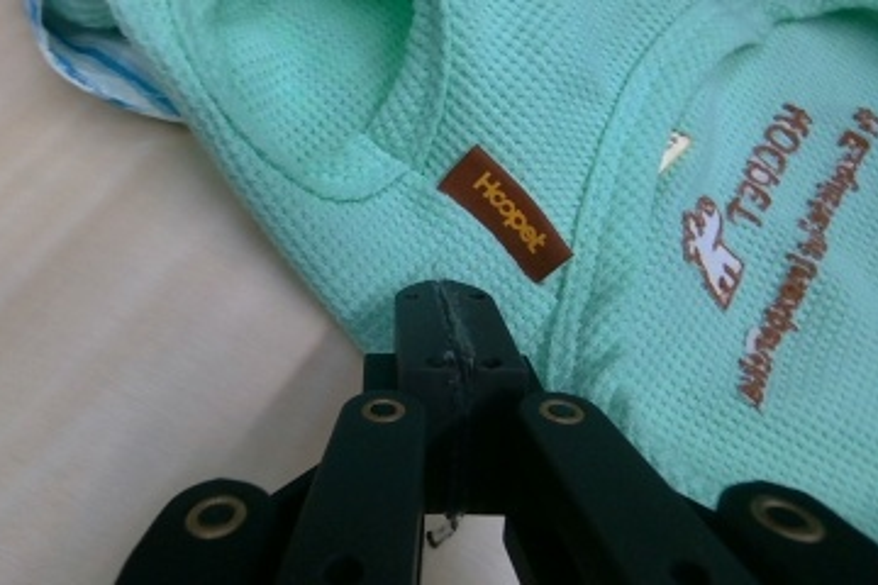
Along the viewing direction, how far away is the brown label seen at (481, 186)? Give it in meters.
Roughly 0.101 meters
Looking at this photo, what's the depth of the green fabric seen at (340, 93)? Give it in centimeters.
Roughly 10.2 centimeters
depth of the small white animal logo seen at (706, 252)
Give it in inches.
Roughly 4.3 inches
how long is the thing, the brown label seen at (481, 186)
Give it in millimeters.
Roughly 27 millimeters
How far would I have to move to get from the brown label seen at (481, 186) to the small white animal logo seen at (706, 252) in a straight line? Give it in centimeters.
Roughly 5.1 centimeters
